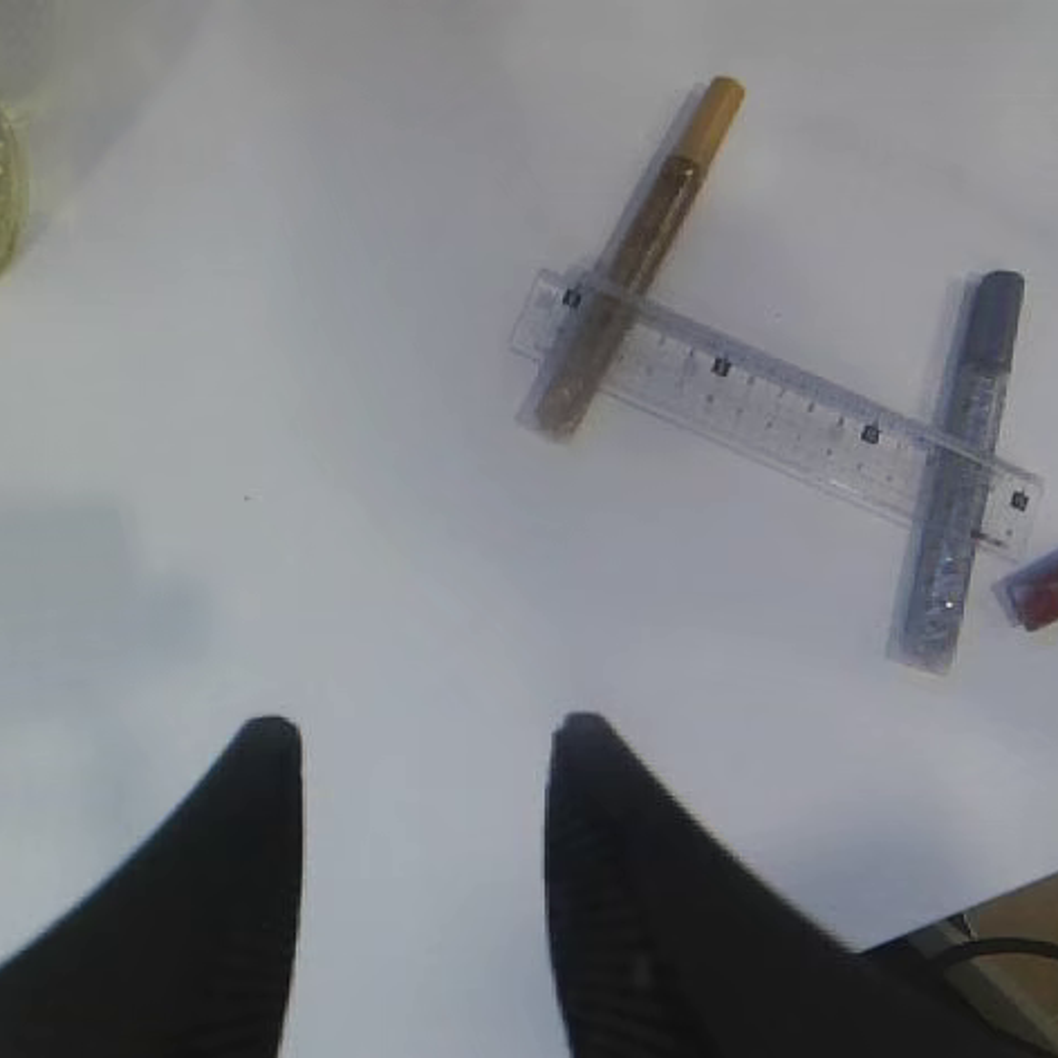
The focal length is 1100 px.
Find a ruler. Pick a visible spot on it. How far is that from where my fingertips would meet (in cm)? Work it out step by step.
Where the fingertips would meet: at (427, 789), depth ≈ 12.0 cm
Ruler: at (682, 370), depth ≈ 34.4 cm
Forward = object depth − fingertip depth = 34.4 − 12.0 = 22.4 cm
Right of the fingertips ≈ 8.4 cm
Down from the fingertips ≈ -7.2 cm
Distance = √(forward² + right² + down²) = √(22.4² + 8.4² + (-7.2)²) = 25.0 cm
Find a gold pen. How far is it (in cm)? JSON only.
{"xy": [637, 258], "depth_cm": 34.3}
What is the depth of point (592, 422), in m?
0.340
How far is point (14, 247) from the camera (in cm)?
32.9
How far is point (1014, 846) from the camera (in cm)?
33.3
